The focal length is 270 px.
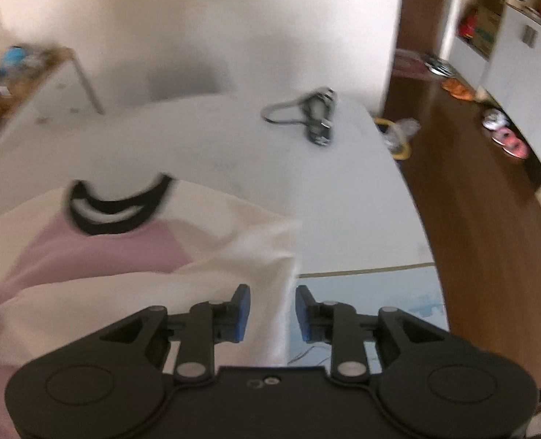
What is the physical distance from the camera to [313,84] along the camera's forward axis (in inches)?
39.68

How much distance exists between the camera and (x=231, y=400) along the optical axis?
4.8cm

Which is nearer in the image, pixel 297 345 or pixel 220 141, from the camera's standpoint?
pixel 297 345

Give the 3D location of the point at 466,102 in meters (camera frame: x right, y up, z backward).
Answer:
(1.431, 0.896, -1.530)

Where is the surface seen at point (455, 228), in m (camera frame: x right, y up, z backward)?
(0.810, -0.023, -1.019)

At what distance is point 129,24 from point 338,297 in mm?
1085

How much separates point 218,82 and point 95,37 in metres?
0.548

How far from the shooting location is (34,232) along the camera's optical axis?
28.2 cm

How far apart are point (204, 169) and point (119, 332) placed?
0.254 meters

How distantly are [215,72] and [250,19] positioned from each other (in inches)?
10.07

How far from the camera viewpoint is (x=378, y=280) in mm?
218

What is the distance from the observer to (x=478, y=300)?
83.5 centimetres

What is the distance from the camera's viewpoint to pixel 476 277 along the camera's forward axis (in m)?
0.887

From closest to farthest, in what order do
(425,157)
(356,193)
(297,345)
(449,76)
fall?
(297,345), (356,193), (425,157), (449,76)

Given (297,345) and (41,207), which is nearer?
(297,345)

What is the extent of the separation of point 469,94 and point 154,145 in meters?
2.203

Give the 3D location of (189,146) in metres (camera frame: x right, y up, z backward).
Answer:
(-0.103, 0.094, -0.336)

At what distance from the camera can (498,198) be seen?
107.2 centimetres

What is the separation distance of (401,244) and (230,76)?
0.969 m

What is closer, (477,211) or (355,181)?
(355,181)

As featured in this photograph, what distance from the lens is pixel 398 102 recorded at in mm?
1525

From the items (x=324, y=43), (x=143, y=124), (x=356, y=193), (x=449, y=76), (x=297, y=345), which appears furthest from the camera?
(x=449, y=76)

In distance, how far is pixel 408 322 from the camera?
80mm
